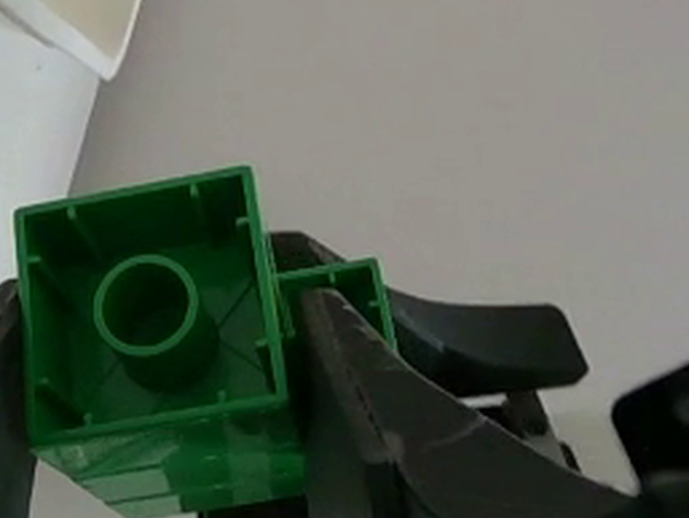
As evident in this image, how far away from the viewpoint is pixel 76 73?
26.38 inches

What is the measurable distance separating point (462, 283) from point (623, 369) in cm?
14.0

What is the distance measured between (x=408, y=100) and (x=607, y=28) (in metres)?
0.16

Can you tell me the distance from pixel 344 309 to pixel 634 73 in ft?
2.41

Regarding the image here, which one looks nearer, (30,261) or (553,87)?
(30,261)

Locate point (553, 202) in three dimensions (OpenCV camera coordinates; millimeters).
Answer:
(158, -44, 823)

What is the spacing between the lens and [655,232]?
0.83 meters

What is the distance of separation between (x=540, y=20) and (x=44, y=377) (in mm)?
734

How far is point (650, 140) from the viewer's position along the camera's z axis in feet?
2.71

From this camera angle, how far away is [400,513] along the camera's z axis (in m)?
0.09

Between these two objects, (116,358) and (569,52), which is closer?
(116,358)

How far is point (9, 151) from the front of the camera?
56.5 cm

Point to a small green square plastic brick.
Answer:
(148, 334)

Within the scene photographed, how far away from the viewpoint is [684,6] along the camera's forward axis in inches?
32.26

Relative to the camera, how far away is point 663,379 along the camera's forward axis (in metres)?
0.29

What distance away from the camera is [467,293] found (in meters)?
0.82

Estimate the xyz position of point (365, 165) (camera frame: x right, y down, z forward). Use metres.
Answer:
(0.015, -0.073, 0.811)

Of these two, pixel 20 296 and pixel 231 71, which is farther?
pixel 231 71
